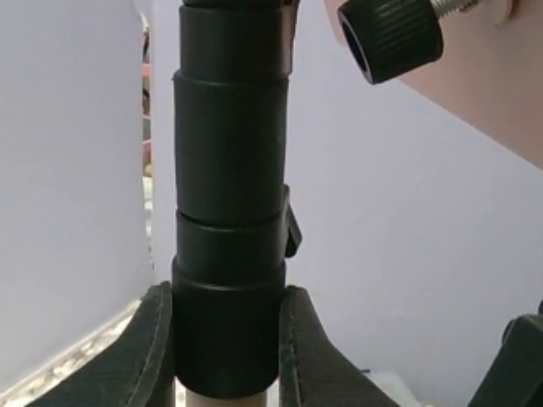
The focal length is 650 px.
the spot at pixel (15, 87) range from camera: 0.658 meters
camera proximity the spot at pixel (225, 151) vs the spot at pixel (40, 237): the spot at pixel (225, 151)
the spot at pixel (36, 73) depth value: 0.679 meters
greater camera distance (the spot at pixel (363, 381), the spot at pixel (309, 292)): the spot at pixel (309, 292)
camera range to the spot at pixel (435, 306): 0.751 meters
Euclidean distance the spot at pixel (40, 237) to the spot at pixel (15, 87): 0.173 meters
